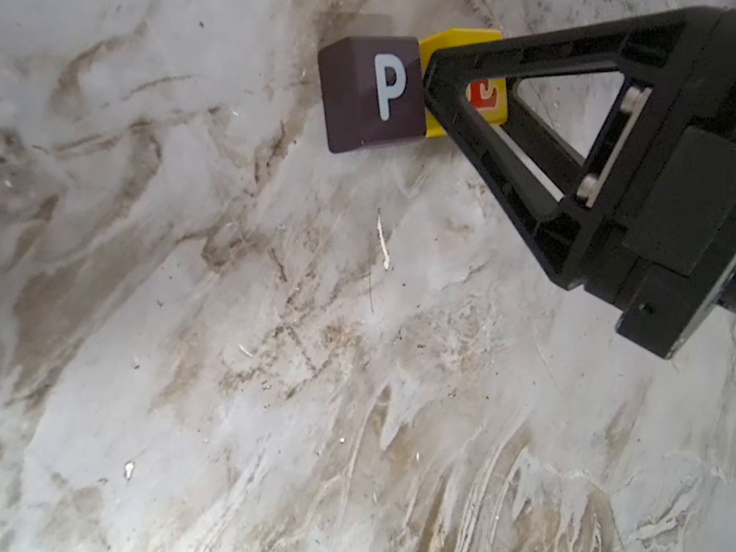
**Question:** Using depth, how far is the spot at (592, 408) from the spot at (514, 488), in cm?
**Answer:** 7.0 cm.

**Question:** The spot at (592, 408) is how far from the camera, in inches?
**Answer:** 12.6 in.

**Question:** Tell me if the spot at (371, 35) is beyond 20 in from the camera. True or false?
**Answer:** False.

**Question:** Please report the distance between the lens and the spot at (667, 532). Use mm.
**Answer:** 390 mm.

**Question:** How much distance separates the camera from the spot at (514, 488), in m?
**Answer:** 0.273 m.

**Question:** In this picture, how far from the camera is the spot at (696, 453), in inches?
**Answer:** 16.3 in.

